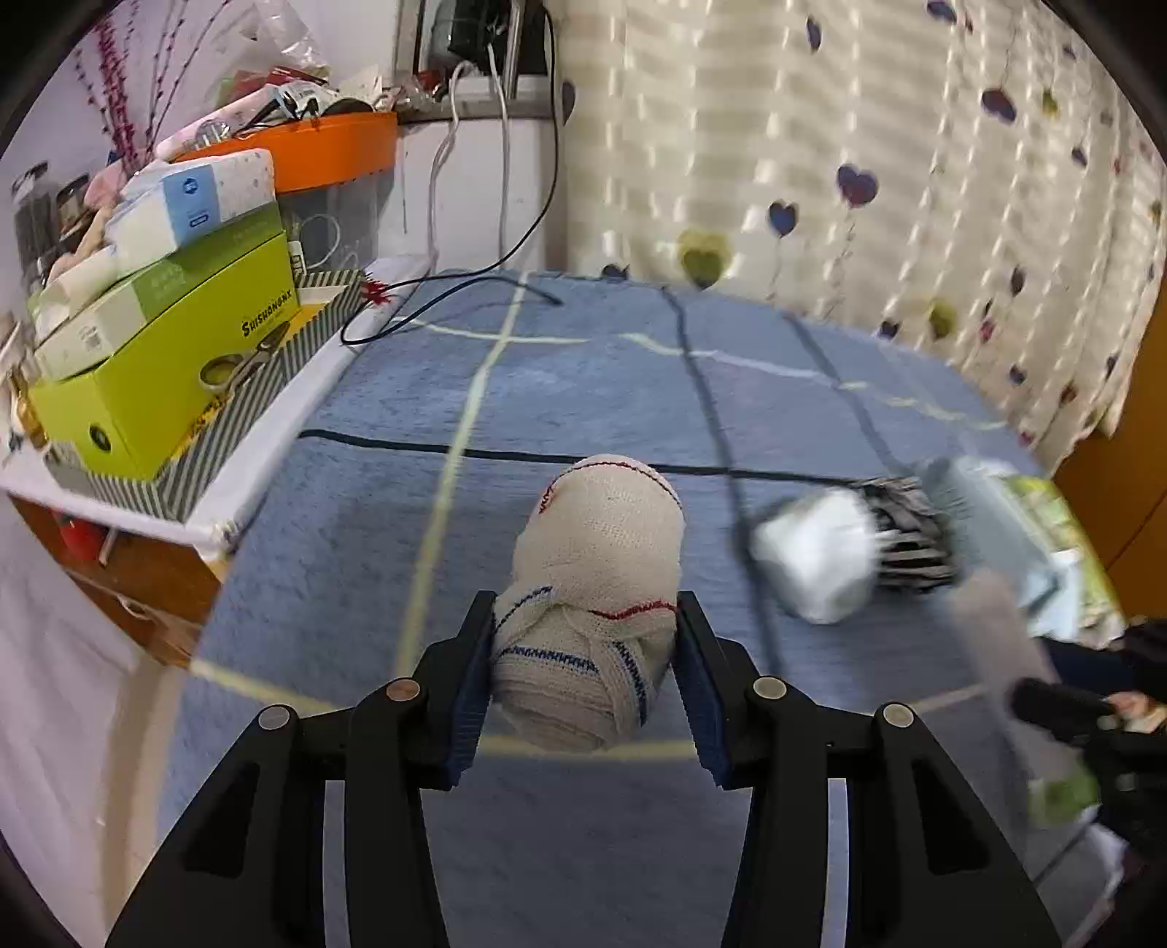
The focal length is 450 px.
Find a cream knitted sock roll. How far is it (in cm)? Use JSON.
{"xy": [585, 617], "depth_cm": 9.3}
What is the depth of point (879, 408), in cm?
36.6
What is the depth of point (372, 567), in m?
0.195
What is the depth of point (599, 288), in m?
0.457
